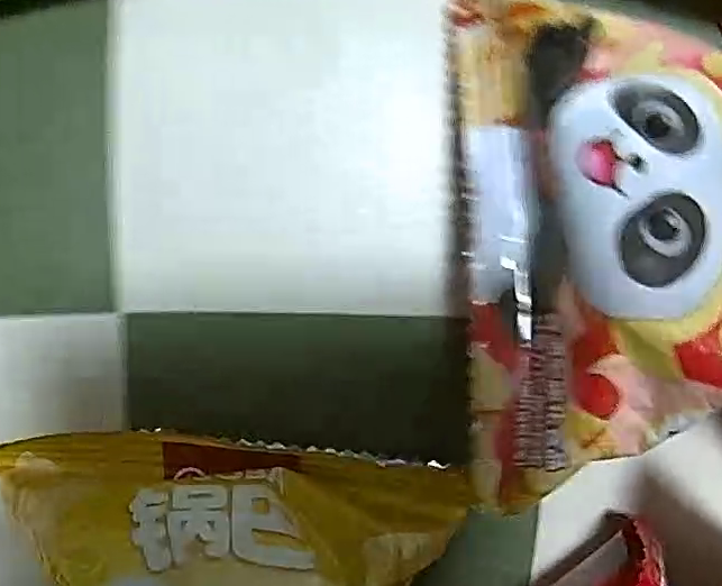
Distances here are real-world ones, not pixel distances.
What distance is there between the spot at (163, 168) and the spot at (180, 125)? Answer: ~0.011 m.
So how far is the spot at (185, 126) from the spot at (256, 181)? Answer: ~0.022 m.
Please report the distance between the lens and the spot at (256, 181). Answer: ~0.154 m.
